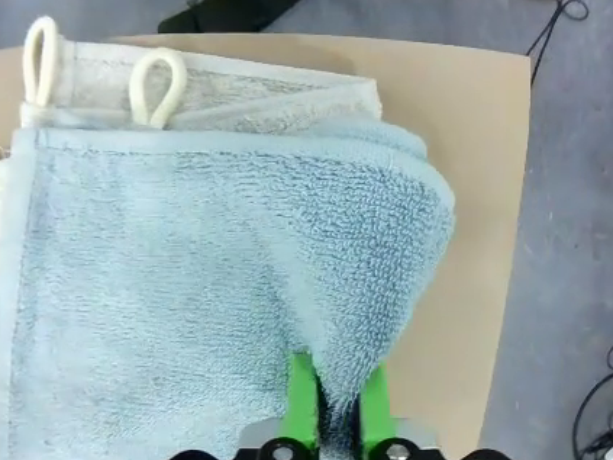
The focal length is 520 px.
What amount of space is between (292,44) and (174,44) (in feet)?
0.16

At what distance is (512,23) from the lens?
1.04m

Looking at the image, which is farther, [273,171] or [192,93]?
[192,93]

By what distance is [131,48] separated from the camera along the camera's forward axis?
0.20m

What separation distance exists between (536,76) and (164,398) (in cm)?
113.6

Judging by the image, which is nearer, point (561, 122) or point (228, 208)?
point (228, 208)

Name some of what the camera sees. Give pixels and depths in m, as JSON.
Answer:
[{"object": "blue towel", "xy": [189, 256], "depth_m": 0.164}]

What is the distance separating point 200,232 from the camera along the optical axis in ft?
0.53

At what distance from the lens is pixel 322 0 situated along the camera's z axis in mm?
1017

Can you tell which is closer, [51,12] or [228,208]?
[228,208]

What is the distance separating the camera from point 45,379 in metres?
0.17

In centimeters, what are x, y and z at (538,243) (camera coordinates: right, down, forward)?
(55.5, 2.8, 117.9)

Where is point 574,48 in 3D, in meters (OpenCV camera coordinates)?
(0.610, -0.422, 1.051)

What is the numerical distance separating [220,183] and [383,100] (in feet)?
0.30

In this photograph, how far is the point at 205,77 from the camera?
0.682ft

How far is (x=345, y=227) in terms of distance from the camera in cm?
13.6

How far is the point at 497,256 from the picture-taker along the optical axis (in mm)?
233

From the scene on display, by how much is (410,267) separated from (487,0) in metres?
1.08
